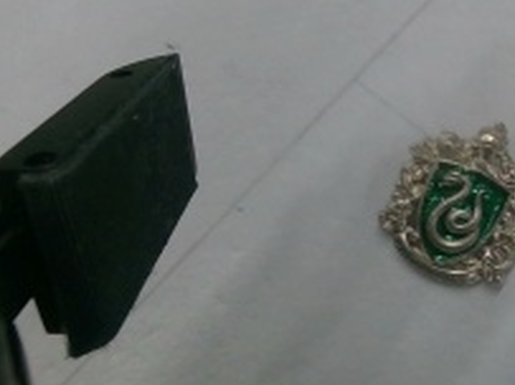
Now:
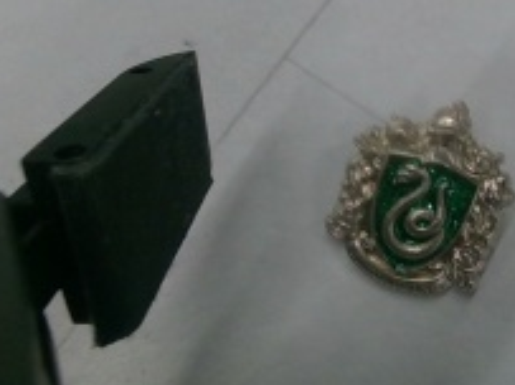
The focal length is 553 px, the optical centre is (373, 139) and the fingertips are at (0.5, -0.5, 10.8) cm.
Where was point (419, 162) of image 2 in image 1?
[463, 169]
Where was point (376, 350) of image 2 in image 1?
[412, 330]
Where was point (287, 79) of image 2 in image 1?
[355, 97]
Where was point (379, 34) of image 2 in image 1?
[435, 66]
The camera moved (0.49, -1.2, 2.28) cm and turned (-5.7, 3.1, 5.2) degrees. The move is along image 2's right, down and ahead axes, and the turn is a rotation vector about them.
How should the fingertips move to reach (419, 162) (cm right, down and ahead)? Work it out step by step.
Match in image 1: (463, 169)
Lens distortion: small
With the camera's turn undone = (463, 169) rotated by (5.7, -3.1, -5.2) degrees = (432, 107)
Disparity in y = 107 - 162 = -55 px
Pixels from centre = 107 - 139 = -32 px
Depth = (focal length * move down - pixels from centre * move ahead) / disparity = (553 * (-1.2) - (-32) * 2.28) / (-55) = (-663.6 - (-72.96)) / (-55) = -590.64 / (-55) = 10.7 cm
Right of the camera = (x - centre x) * depth / focal length = (419 - 373) * 10.7 / 553 = 0.9 cm
Down from the camera = (y - centre y) * depth / focal length = (162 - 139) * 10.7 / 553 = 0.4 cm
From the fingertips = (right, down, depth) - fingertips = (0.9, 0.4, 10.7) - (0.5, -0.5, 10.8) = (0.4, 0.9, -0.1) cm
Between the fingers? yes
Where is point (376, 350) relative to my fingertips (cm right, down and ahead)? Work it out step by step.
Match in image 1: (412, 330)
Lens distortion: small
With the camera's turn undone = (412, 330) rotated by (5.7, -3.1, -5.2) degrees = (396, 267)
Disparity in y = 267 - 350 = -83 px
Pixels from centre = 267 - 139 = 128 px
Depth = (focal length * move down - pixels from centre * move ahead) / disparity = (553 * (-1.2) - 128 * 2.28) / (-83) = (-663.6 - 291.84) / (-83) = -955.44 / (-83) = 11.5 cm
Right of the camera = (x - centre x) * depth / focal length = (376 - 373) * 11.5 / 553 = 0.1 cm
Down from the camera = (y - centre y) * depth / focal length = (350 - 139) * 11.5 / 553 = 4.4 cm
From the fingertips = (right, down, depth) - fingertips = (0.1, 4.4, 11.5) - (0.5, -0.5, 10.8) = (-0.4, 4.9, 0.7) cm
Between the fingers? no
